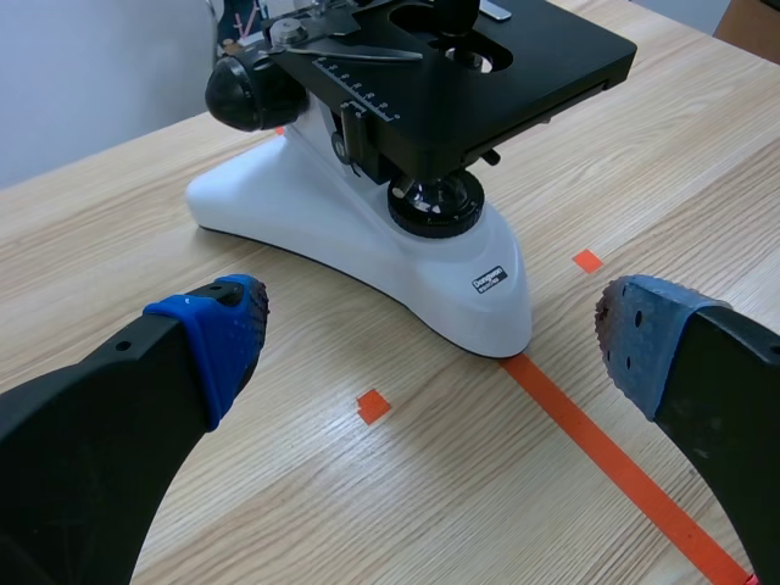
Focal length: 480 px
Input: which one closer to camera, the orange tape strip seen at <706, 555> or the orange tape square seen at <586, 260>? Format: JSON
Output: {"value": "orange tape strip"}
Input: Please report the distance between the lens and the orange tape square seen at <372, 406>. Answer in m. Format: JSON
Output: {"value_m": 0.322}
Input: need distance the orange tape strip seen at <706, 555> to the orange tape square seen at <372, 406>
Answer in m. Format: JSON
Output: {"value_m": 0.211}
